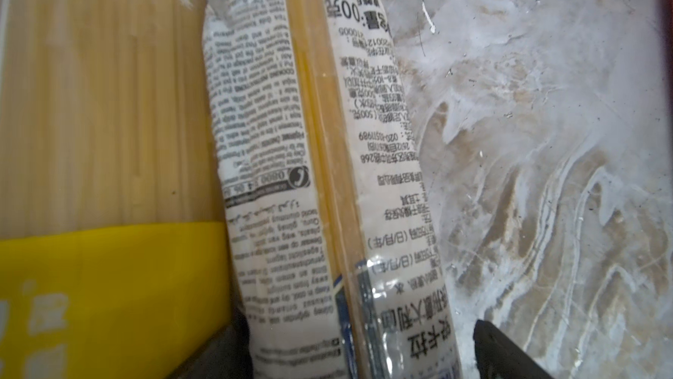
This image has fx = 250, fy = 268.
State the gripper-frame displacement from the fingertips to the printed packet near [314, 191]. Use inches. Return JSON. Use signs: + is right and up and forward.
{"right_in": -0.5, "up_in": 2.0, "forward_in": 0.6}
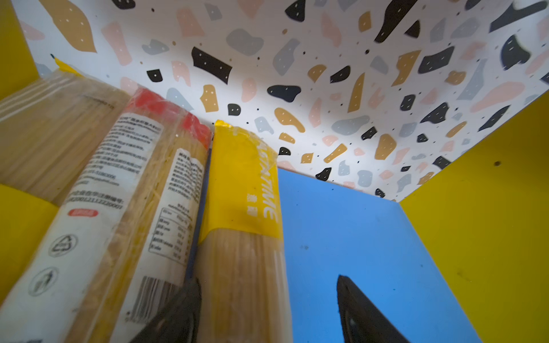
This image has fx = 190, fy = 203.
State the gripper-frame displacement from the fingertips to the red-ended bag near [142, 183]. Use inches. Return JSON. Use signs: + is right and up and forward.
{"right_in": -3.5, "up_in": 1.0, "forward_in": 2.4}
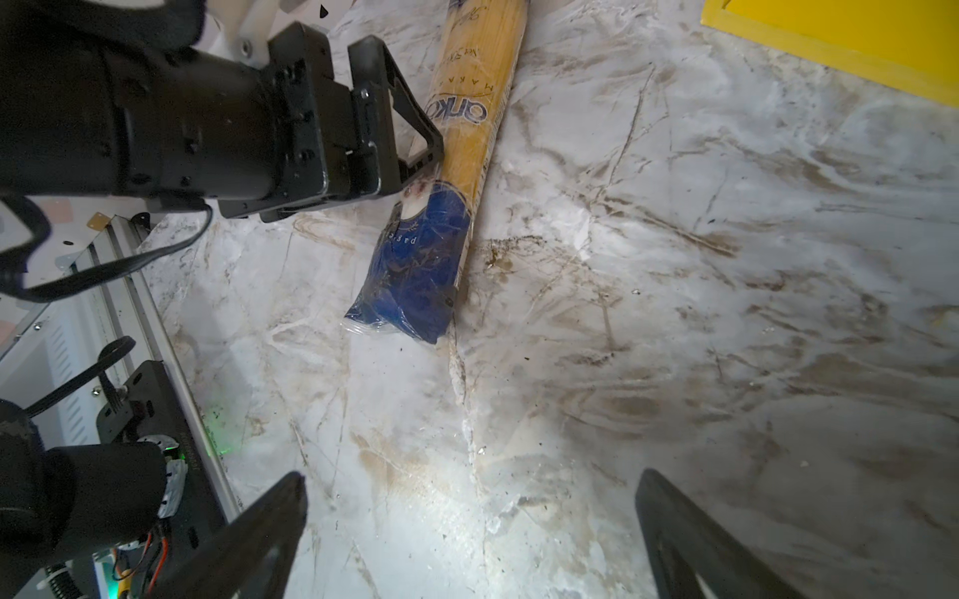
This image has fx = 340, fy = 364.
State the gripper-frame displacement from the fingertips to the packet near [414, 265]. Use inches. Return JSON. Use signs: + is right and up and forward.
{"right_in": -1.3, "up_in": 0.4, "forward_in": 5.3}
